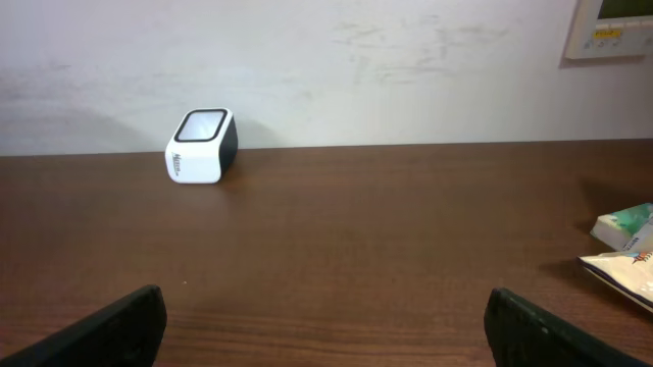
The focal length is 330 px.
distance from pixel (637, 196) to pixel (157, 348) in centimetres?
Answer: 56.7 centimetres
Which of pixel (145, 28) or pixel (157, 348) is the shorter distance from the camera?
Answer: pixel (157, 348)
What distance is pixel (637, 196) from the camera at in centimetres?
Answer: 42.8 centimetres
closest to cam between pixel (387, 128) and pixel (43, 308)?
Answer: pixel (43, 308)
Please give distance of pixel (43, 308) from pixel (387, 128). [centimetres]
Answer: 54.0 centimetres
